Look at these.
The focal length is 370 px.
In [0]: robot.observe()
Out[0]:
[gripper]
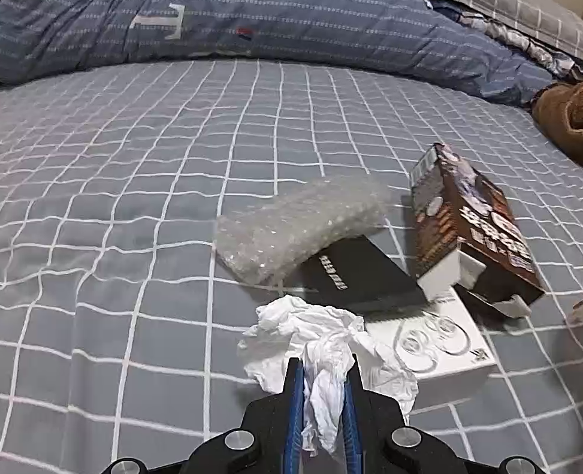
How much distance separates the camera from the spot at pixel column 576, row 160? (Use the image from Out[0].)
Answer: Around 57.8 centimetres
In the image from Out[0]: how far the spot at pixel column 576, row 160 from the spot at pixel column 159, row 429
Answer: Around 81.4 centimetres
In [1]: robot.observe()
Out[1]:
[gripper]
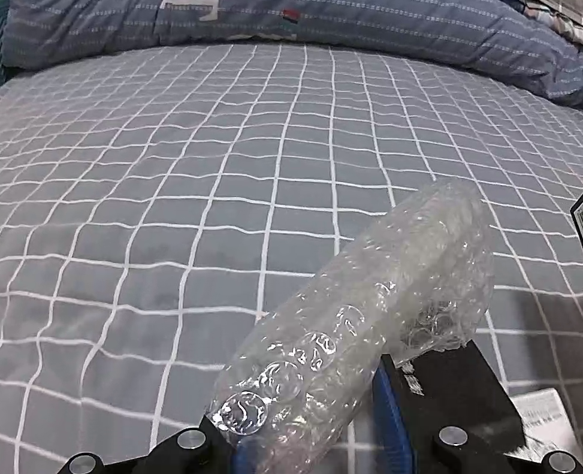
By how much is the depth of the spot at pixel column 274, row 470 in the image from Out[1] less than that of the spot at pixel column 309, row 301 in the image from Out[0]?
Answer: 16.9 centimetres
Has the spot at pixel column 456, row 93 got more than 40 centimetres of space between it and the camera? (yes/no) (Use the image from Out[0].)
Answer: Yes
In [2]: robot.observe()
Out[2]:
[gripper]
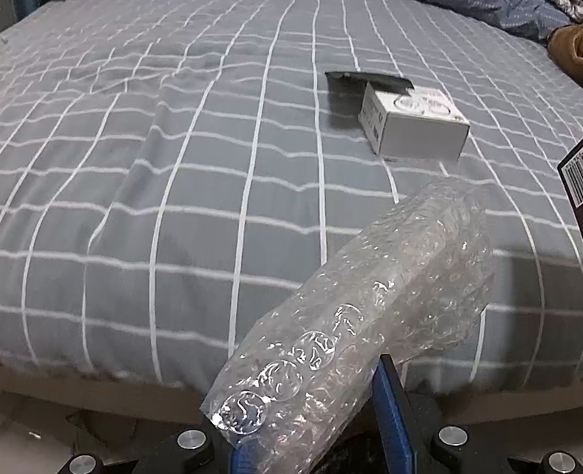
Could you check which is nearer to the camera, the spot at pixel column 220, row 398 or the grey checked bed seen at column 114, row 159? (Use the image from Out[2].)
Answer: The spot at pixel column 220, row 398
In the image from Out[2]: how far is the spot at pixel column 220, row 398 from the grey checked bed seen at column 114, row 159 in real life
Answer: Around 22.2 centimetres
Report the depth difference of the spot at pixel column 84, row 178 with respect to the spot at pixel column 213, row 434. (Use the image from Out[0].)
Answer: Around 18.3 centimetres
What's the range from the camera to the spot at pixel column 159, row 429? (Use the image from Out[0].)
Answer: Around 16.5 centimetres
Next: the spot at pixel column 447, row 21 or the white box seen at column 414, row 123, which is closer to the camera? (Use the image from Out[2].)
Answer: The white box seen at column 414, row 123
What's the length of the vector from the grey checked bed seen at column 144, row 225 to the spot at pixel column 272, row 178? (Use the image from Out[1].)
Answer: Around 11.6 centimetres
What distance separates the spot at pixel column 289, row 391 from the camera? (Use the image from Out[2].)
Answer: Around 8.9 centimetres
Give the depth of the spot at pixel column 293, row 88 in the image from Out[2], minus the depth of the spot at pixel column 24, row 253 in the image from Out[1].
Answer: 9.1 centimetres
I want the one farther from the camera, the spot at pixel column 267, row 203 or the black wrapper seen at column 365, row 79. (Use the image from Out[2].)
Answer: The black wrapper seen at column 365, row 79
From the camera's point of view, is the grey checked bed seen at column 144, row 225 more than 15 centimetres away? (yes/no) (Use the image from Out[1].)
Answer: Yes
